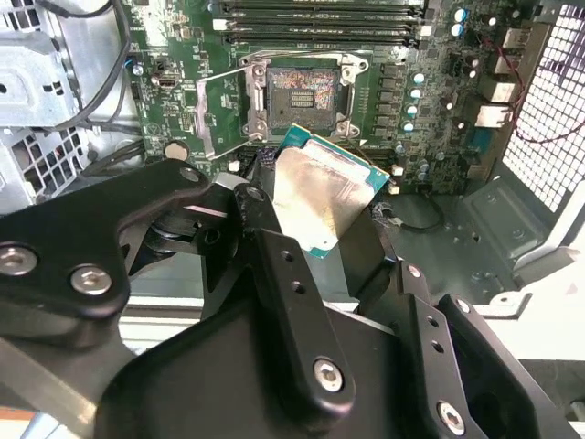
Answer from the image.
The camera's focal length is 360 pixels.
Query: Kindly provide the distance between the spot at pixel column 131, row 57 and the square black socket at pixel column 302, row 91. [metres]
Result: 0.139
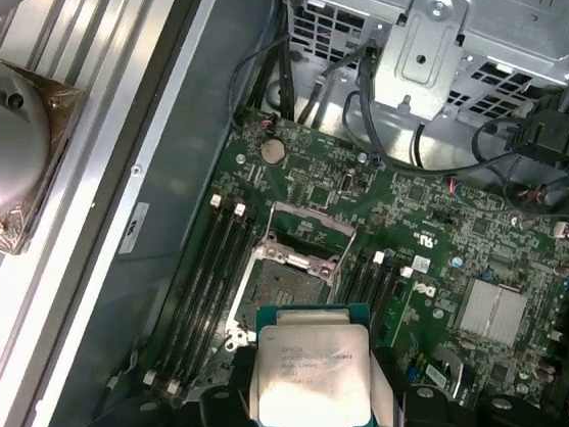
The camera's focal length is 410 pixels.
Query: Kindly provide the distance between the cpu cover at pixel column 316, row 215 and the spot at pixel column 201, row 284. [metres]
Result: 0.108
